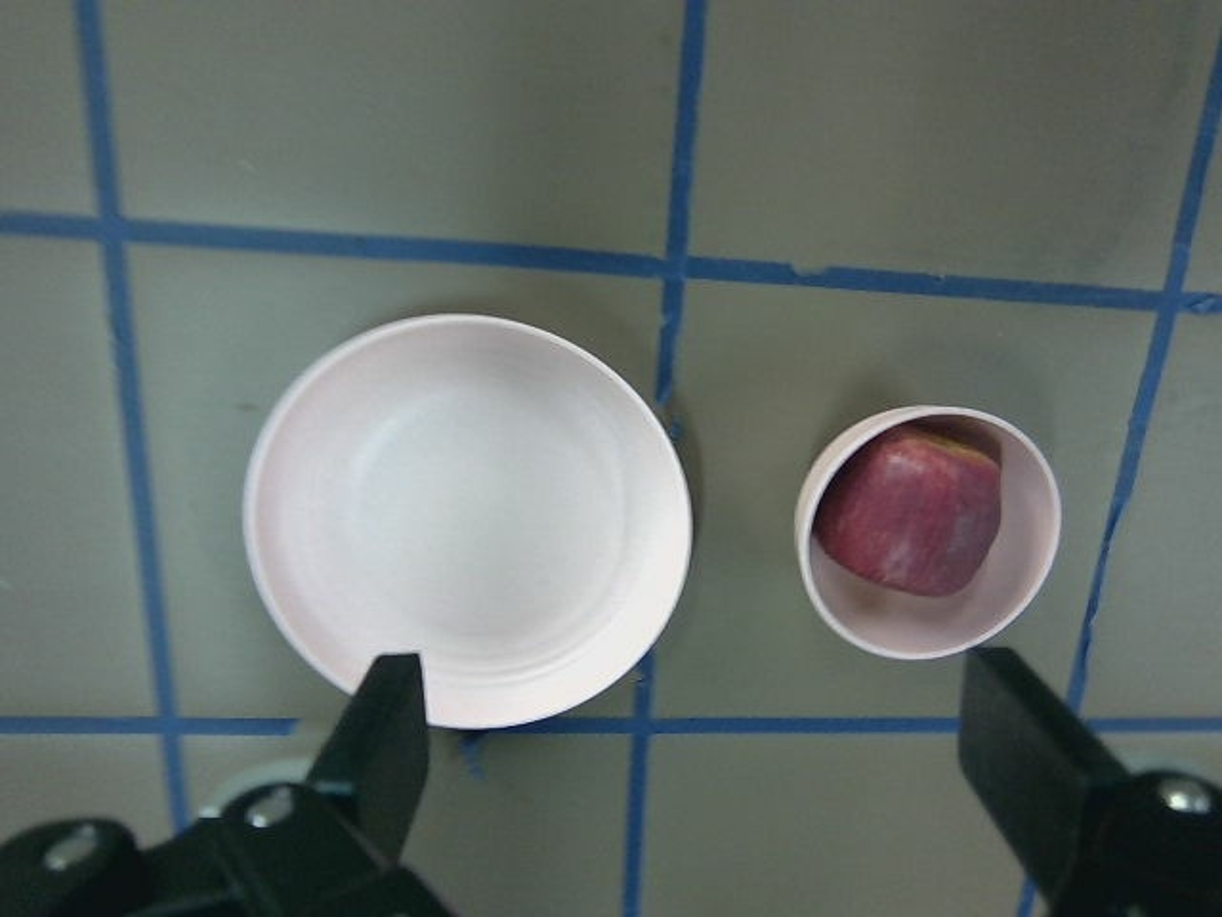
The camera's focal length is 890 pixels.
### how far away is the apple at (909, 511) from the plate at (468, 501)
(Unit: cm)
20.2 centimeters

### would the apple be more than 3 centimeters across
yes

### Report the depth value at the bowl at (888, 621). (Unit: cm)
43.3 centimeters

